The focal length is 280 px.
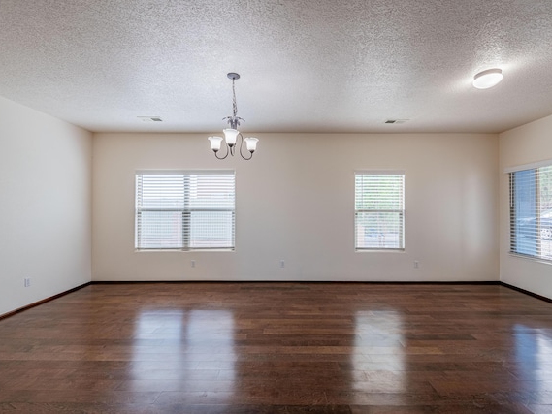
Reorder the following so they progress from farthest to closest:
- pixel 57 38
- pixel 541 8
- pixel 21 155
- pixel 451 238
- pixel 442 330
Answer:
pixel 451 238
pixel 21 155
pixel 442 330
pixel 57 38
pixel 541 8

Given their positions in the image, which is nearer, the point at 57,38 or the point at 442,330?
the point at 57,38

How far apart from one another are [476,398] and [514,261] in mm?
3622

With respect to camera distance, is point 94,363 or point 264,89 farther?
point 264,89

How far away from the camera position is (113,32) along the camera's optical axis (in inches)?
83.2

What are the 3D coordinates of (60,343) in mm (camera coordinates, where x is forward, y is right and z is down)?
(2732, -2082, 1326)

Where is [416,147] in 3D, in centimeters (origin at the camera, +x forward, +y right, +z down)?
(478, 249, -104)

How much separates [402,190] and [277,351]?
11.8 ft

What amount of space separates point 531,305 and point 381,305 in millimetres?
2022

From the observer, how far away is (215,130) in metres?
4.73

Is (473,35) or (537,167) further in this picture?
(537,167)

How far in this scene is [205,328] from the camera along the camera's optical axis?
3.02m

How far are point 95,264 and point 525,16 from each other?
621 centimetres

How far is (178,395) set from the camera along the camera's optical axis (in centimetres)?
195

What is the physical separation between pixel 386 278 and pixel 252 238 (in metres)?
2.45

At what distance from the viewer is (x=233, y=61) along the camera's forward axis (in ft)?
8.11

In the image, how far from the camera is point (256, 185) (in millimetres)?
4853

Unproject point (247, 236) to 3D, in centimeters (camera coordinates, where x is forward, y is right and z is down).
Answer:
(485, -49, 51)

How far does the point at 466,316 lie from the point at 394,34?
10.5ft

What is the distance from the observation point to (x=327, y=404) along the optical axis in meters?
1.82

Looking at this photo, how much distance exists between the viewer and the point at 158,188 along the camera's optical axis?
497 cm

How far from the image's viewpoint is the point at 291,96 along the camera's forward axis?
324 cm

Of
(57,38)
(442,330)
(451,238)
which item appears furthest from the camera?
(451,238)
